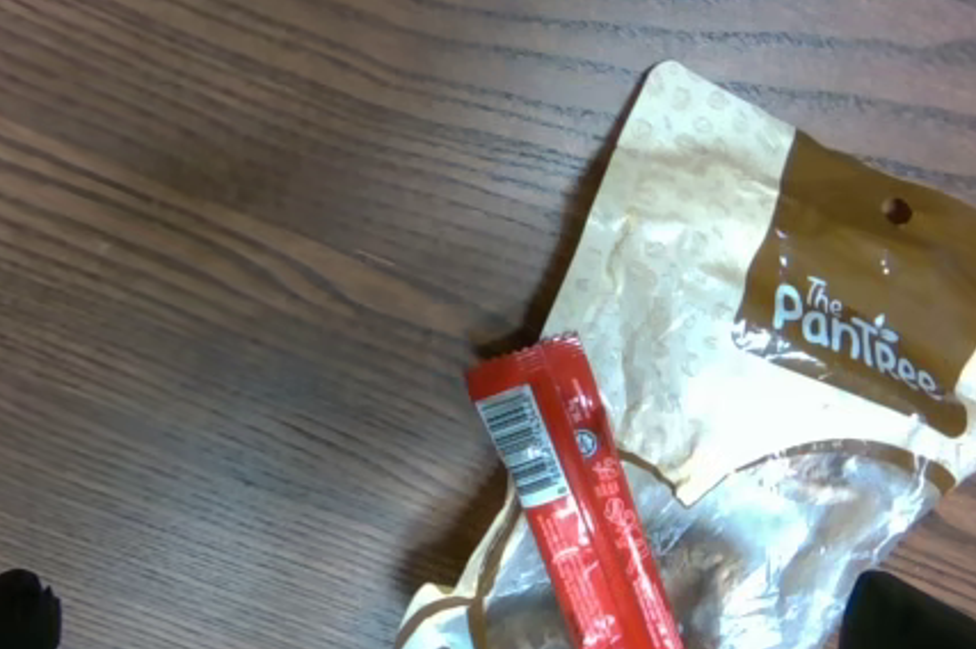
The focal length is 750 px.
If the brown header were pushed to the right in the image, would it end up nearer the photo's centre?
Answer:
no
In a 180-degree rotated copy of this photo, is the gripper to the right of the brown header?
Answer:
yes
If the hand sits mid-frame, which side of it, right or left, has more room to spare because of the beige snack pouch?
Answer:
left
